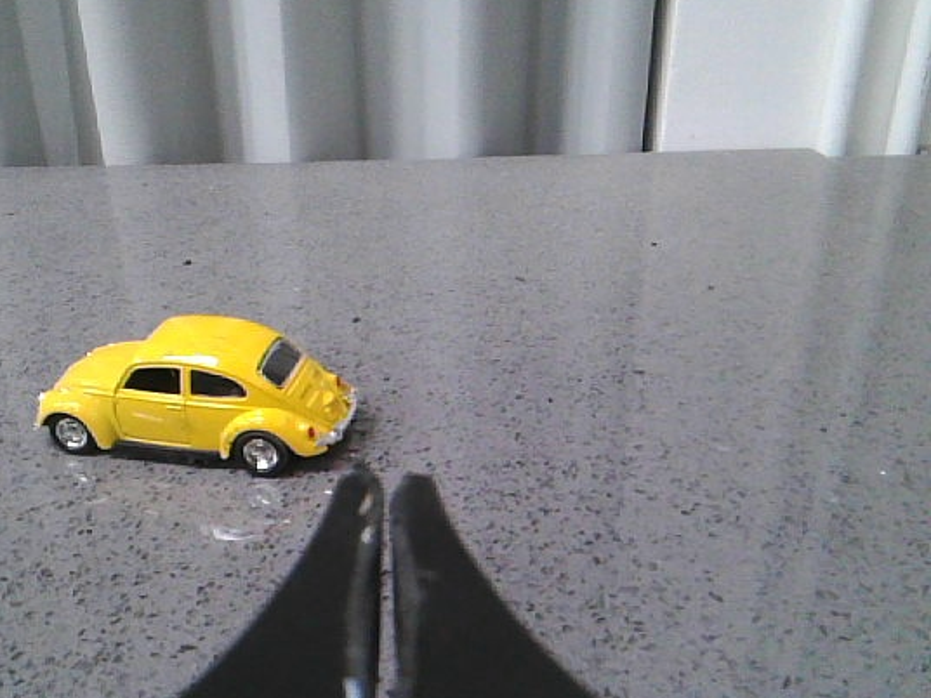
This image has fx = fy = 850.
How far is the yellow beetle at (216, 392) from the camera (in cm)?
30.2
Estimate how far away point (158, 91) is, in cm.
66.4
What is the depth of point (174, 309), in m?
0.412
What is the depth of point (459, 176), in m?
0.612
